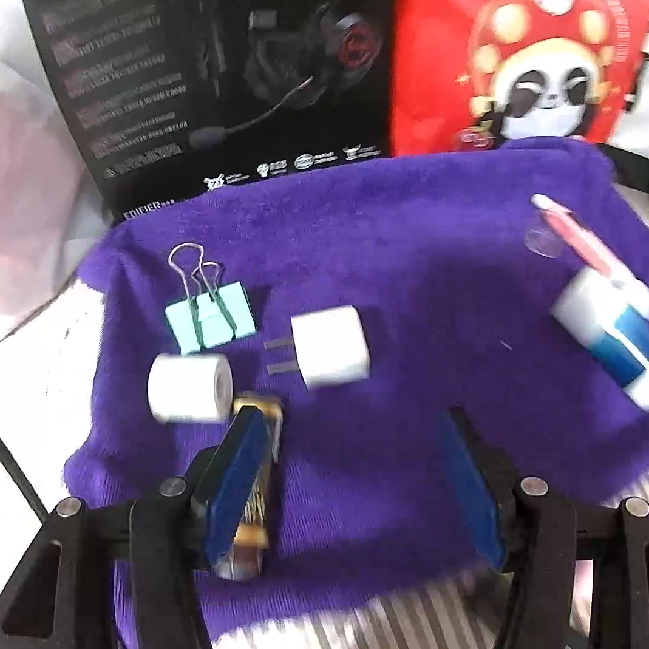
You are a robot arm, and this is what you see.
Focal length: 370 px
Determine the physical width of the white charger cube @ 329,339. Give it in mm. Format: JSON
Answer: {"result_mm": 30}
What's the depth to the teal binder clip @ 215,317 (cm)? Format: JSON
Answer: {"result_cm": 18}
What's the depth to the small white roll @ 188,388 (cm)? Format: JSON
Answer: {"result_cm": 15}
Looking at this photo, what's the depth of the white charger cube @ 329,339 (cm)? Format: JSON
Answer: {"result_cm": 16}
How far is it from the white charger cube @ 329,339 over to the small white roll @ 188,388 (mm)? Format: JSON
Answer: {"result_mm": 65}
